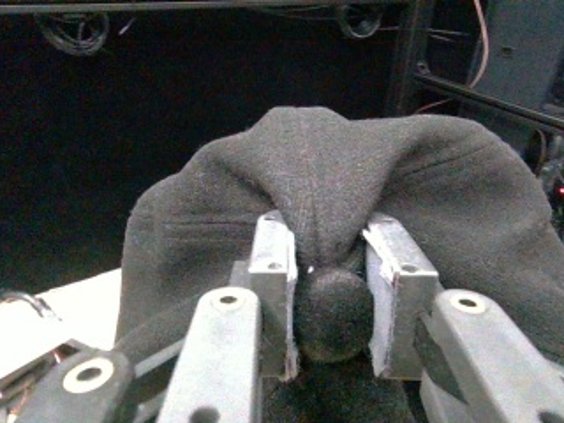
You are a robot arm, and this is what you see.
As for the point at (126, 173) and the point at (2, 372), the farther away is the point at (126, 173).
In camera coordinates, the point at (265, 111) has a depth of 50.2 inches.
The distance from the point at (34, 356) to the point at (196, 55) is 37.8 inches.
